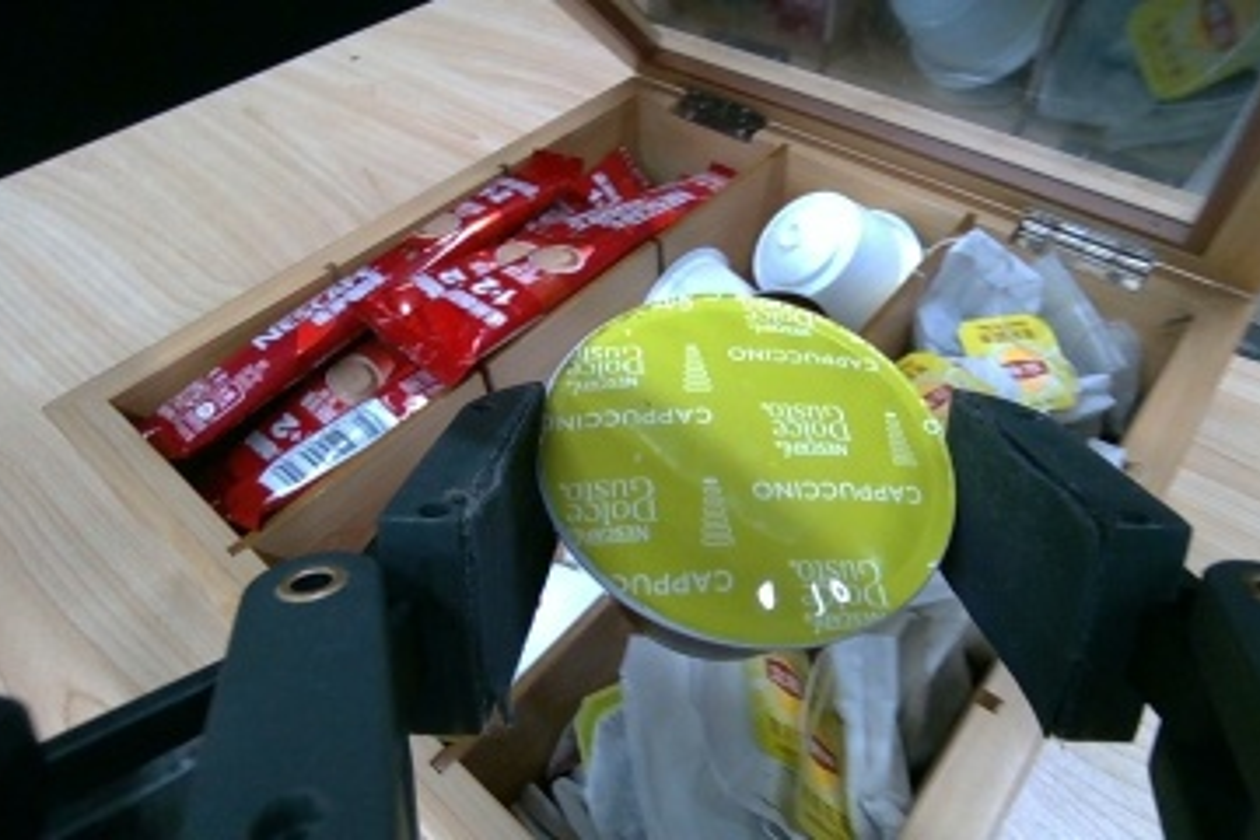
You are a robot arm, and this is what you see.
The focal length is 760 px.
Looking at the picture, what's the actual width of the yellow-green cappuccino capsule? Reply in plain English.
A gripper closing on the yellow-green cappuccino capsule needs an opening of about 4.7 cm.

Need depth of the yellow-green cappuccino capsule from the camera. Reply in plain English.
The yellow-green cappuccino capsule appears at a camera distance of 8.2 cm.

